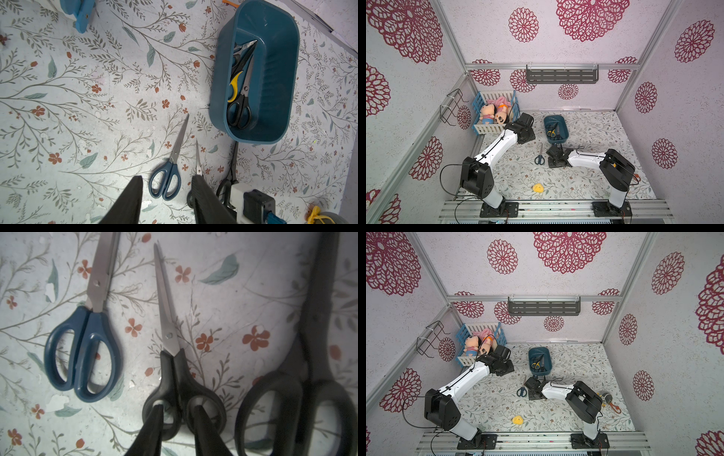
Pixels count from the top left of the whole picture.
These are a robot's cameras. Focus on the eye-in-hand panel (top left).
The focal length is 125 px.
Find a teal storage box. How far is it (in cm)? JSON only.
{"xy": [279, 77], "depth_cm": 27.9}
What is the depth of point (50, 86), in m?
0.194
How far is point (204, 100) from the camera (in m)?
0.262
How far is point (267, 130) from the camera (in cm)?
27.3
